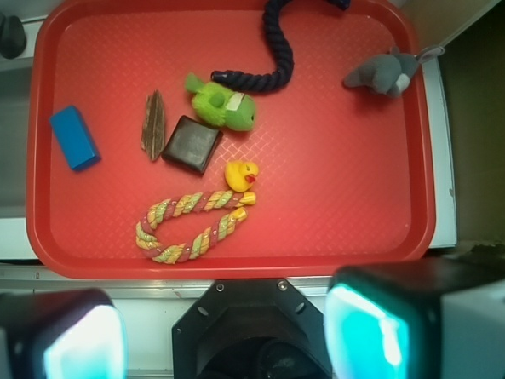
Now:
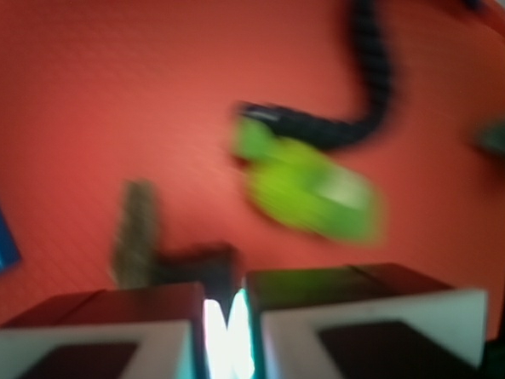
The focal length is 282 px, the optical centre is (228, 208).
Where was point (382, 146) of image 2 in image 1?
[288, 90]
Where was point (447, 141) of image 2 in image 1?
[327, 86]
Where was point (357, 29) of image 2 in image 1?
[269, 32]
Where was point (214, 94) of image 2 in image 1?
[199, 69]
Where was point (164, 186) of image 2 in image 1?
[175, 115]
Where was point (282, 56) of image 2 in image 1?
[233, 49]
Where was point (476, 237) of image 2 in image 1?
[351, 137]
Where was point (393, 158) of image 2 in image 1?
[295, 96]
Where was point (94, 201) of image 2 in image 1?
[139, 124]
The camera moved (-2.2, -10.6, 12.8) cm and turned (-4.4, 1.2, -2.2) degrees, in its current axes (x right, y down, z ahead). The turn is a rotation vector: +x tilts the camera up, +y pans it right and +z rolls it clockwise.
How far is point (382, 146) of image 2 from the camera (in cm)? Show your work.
In image 1: (288, 90)
Lens distortion: small
Corrected for the turn = (288, 90) rotated by (4.4, -1.2, 2.2) degrees = (289, 67)
Disparity in x = 289 − 382 = -93 px
Pixels from centre = 289 − 228 = 61 px
Depth = (focal length × move right − pixels from centre × move ahead) / disparity = (282 × (-2.2) − 61 × 12.8) / (-93) = (-620.4 − 780.8) / (-93) = -1401.2 / (-93) = 15.1 cm
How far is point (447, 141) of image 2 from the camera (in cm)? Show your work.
In image 1: (327, 86)
Lens distortion: too large to triangulate
Depth ≈ 15.0 cm
